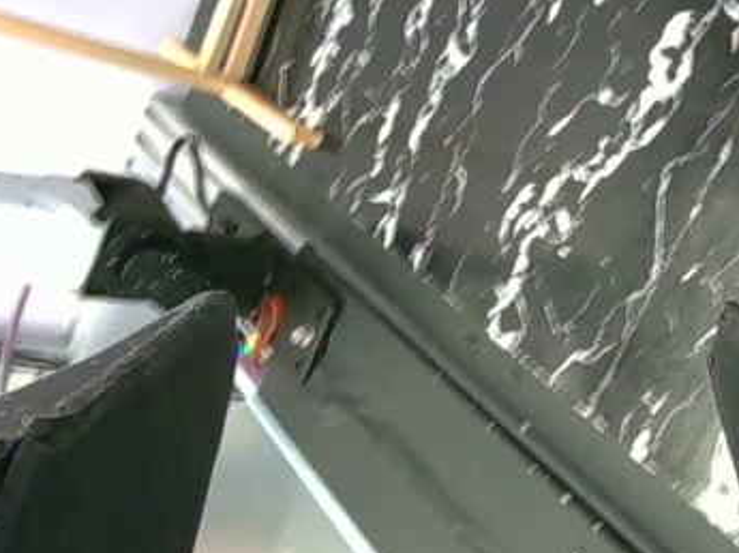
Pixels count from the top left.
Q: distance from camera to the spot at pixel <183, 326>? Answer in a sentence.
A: Relative to the camera, the spot at pixel <183, 326> sits at a depth of 12.9 centimeters.
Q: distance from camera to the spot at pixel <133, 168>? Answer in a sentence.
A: Relative to the camera, the spot at pixel <133, 168> sits at a depth of 88.5 centimeters.
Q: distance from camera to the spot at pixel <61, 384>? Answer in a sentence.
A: Relative to the camera, the spot at pixel <61, 384> sits at a depth of 10.7 centimeters.
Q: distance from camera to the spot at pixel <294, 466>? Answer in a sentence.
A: Relative to the camera, the spot at pixel <294, 466> sits at a depth of 60.9 centimeters.
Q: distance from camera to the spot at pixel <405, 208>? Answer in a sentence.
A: Relative to the camera, the spot at pixel <405, 208> sits at a depth of 55.0 centimeters.
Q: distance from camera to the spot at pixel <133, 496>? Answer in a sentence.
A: Relative to the camera, the spot at pixel <133, 496> sits at a depth of 11.2 centimeters.
